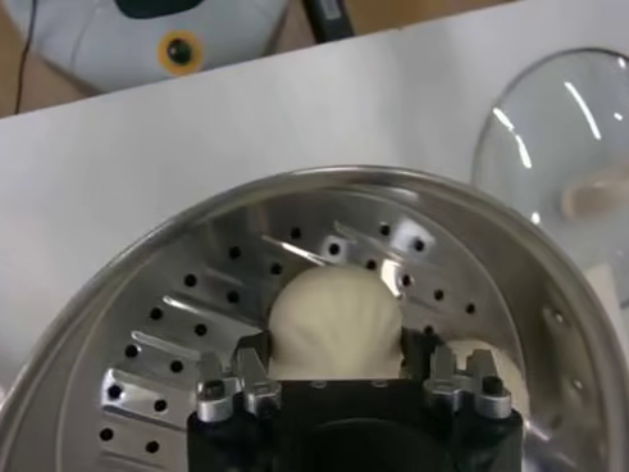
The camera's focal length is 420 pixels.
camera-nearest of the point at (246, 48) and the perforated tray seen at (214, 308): The perforated tray seen at (214, 308).
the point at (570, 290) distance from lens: 21 centimetres.
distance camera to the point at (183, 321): 23 centimetres.
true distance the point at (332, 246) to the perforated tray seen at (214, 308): 7 centimetres.
